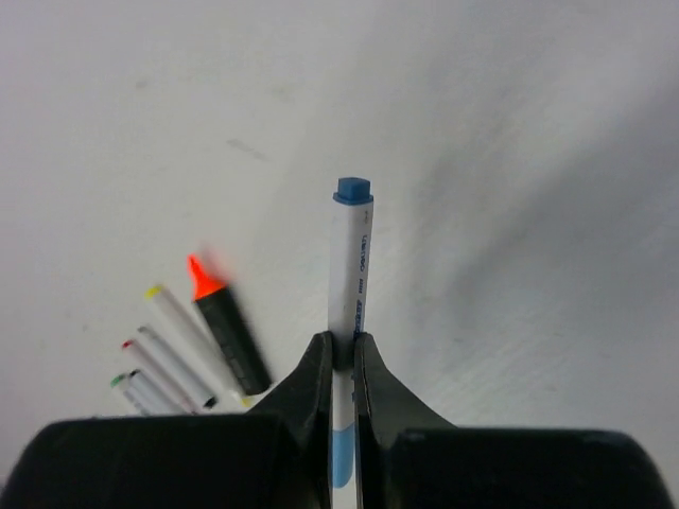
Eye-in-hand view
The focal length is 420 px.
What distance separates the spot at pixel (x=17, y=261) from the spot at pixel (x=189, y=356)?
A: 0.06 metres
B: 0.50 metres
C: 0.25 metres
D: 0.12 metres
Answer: C: 0.25 metres
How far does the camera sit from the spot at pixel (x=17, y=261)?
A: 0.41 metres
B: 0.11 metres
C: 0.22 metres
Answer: A: 0.41 metres
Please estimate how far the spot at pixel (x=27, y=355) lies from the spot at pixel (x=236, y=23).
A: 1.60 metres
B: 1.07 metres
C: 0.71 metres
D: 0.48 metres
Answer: D: 0.48 metres
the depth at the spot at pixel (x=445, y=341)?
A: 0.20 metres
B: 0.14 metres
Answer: A: 0.20 metres
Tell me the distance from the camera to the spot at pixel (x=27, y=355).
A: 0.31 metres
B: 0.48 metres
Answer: B: 0.48 metres
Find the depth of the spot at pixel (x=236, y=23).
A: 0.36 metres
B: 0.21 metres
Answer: B: 0.21 metres
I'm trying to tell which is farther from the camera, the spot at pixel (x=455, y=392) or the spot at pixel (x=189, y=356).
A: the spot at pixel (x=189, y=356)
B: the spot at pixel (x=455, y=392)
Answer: A: the spot at pixel (x=189, y=356)
